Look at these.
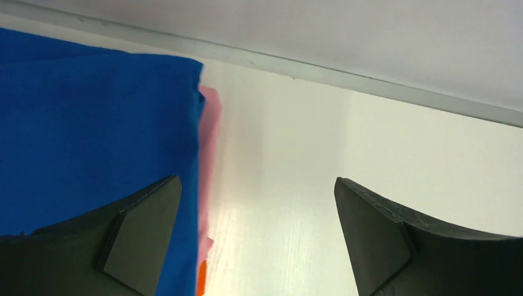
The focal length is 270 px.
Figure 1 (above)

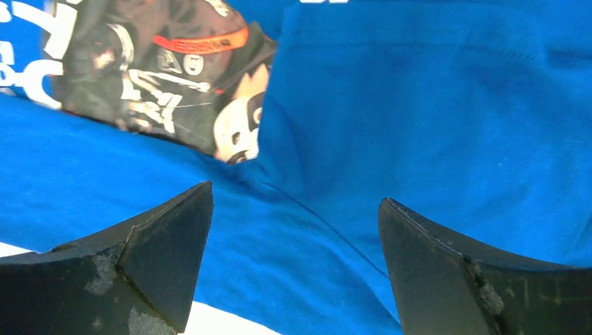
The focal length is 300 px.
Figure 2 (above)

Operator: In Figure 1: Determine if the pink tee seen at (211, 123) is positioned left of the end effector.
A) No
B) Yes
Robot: B)
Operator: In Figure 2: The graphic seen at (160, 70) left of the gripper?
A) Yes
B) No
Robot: A)
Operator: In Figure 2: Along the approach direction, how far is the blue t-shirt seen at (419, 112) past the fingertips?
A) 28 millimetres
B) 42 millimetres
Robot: B)
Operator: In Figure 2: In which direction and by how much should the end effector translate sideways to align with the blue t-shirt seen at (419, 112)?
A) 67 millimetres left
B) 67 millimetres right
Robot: B)
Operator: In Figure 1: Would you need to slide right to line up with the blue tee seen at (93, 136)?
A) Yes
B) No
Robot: B)
